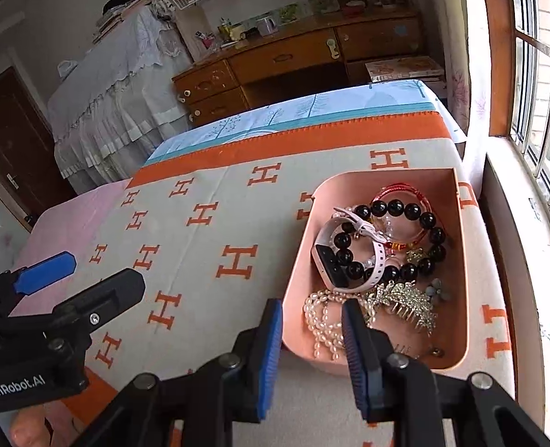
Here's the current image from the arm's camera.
The distance from the camera to the spot at (167, 91) comes out to 135 cm.
The distance from the camera to the spot at (547, 203) comes out to 48 cm.
The segment joining the spot at (472, 383) and the spot at (171, 14) has a length of 173 cm.
Checking the spot at (159, 43) against the spot at (69, 225), the one with less depth is the spot at (69, 225).
The spot at (167, 91) and the spot at (547, 203) are 170 cm apart.
Comparing the spot at (171, 14) with the spot at (472, 18), the nearer to the camera is the spot at (472, 18).
From where the picture was taken, the spot at (472, 383) is about 6 cm away.
